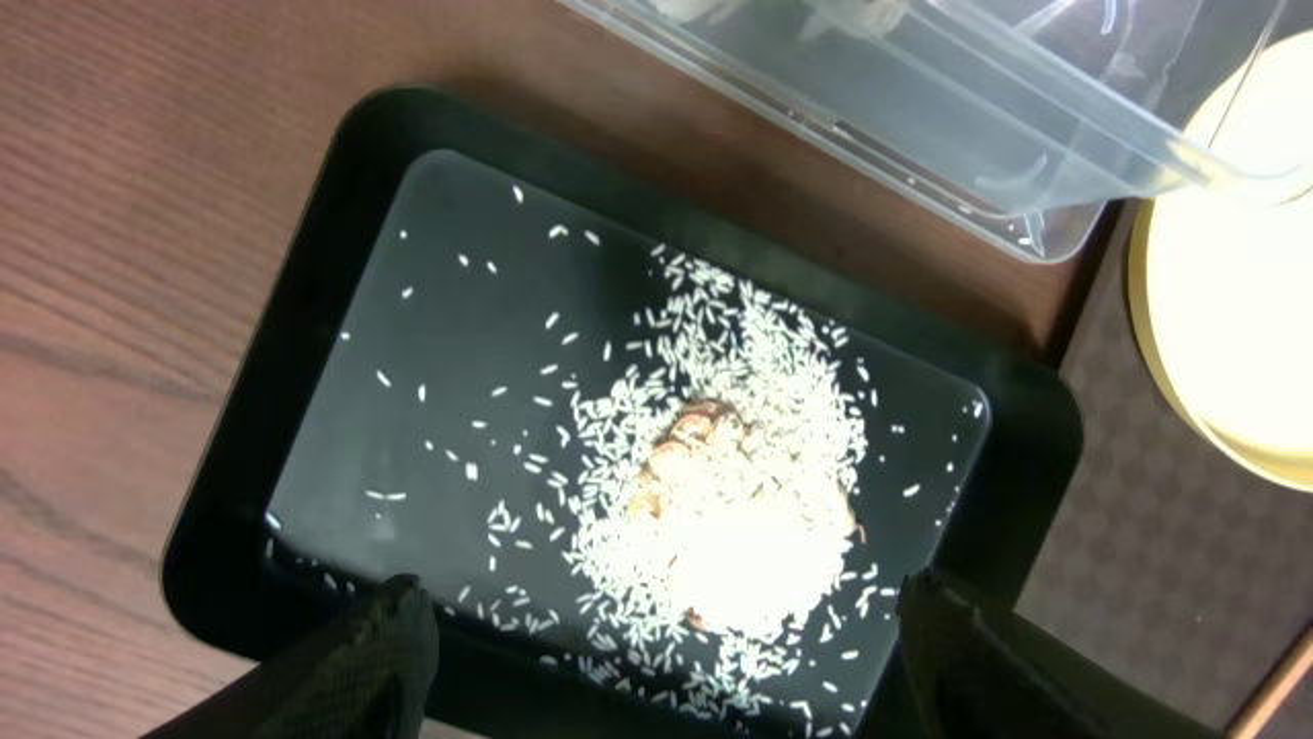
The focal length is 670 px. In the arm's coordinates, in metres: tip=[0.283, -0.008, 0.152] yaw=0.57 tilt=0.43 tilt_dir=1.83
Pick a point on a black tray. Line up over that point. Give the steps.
Black tray: pixel (425, 163)
Spot straight below the gripper: (599, 440)
Error right in the image ≈ -0.064 m
Error up in the image ≈ 0.100 m
Image right, in the arm's axes = (cos(yaw), sin(yaw)) = (cos(0.57), sin(0.57)) = (0.842, 0.540)
Image up, in the arm's axes = (-sin(yaw), cos(yaw)) = (-0.540, 0.842)
Move = error right × image right + error up × image up = -0.064 × (0.842, 0.540) + 0.100 × (-0.540, 0.842) = (-0.108, 0.050) m
Target = tip + move = (0.283, -0.008) + (-0.108, 0.050) = (0.175, 0.042) m
Length of the move = √((-0.108)² + 0.050²) = 0.119 m
Lined up before moving (within 0.02 m)? 0.119 ≥ 0.02, so no
